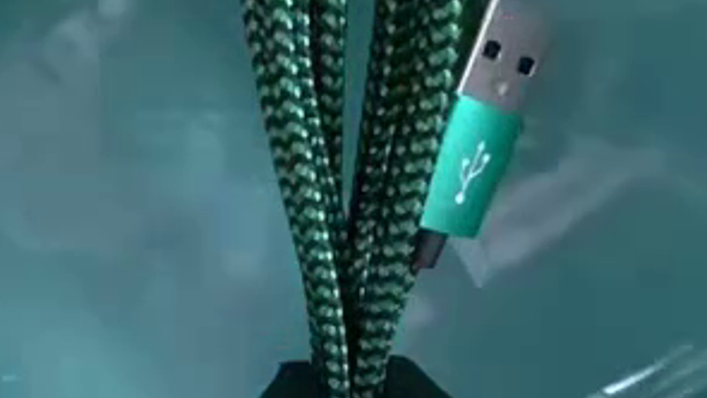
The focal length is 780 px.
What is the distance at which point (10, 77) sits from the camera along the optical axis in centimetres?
15.0

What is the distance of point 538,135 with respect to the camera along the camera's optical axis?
6.35 inches

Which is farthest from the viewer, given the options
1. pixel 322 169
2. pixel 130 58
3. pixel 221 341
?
pixel 221 341

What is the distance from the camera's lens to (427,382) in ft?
0.314

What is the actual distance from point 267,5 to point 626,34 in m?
0.094

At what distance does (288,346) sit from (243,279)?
0.064ft

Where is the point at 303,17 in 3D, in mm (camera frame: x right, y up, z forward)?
(-6, 20, 87)

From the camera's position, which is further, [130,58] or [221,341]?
[221,341]

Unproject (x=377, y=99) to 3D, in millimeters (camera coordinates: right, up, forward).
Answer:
(2, 11, 92)

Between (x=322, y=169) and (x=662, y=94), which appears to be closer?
(x=322, y=169)

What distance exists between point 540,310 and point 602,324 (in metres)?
0.015

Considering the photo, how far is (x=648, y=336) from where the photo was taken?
179mm

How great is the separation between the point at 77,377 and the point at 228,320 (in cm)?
3.9

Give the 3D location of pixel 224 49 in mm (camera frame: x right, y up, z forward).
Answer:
(-25, 29, 151)

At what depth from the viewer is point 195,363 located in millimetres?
174

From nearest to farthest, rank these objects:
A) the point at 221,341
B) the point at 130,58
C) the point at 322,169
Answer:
the point at 322,169 → the point at 130,58 → the point at 221,341

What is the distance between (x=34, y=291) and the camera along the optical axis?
166 millimetres

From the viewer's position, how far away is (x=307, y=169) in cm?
8.8

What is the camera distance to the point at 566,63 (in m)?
0.157

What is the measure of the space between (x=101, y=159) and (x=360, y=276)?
3.34 inches

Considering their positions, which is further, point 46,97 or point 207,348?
point 207,348

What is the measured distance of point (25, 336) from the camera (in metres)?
0.170

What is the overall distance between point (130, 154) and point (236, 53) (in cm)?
3.0
